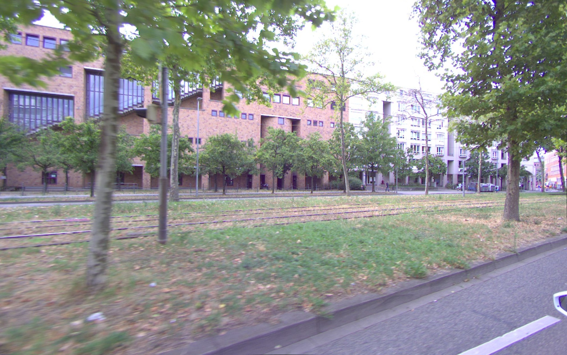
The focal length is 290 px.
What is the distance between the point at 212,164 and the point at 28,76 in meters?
24.5

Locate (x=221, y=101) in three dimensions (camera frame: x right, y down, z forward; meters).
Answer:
(-1.02, -1.19, 4.64)

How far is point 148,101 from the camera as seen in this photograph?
18.4 ft

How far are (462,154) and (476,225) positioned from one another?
2747 inches

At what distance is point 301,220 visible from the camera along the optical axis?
935cm

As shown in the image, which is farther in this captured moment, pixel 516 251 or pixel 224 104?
pixel 516 251

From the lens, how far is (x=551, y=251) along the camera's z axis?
6.23 metres

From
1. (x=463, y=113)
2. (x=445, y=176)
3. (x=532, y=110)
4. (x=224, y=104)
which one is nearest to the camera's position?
(x=224, y=104)

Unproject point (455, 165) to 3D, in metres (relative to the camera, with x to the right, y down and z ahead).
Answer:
(39.04, -3.10, 66.86)

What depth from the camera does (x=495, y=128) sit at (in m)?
8.79

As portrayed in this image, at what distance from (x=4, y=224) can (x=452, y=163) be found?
74632 millimetres

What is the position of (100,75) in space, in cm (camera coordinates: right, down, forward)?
(-197, -106, 309)

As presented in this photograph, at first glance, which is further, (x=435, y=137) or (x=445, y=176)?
(x=445, y=176)

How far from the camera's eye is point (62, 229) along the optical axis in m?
7.45

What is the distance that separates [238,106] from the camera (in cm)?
469

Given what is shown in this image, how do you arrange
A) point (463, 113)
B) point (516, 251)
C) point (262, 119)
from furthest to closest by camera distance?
point (262, 119), point (463, 113), point (516, 251)

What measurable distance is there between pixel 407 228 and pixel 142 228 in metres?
6.75

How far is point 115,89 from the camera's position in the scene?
3.19 metres

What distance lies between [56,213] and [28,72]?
370 inches

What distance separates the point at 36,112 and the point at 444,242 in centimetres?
5273

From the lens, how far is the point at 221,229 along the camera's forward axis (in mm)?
7111

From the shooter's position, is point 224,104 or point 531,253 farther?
point 531,253

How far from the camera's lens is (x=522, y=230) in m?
7.41
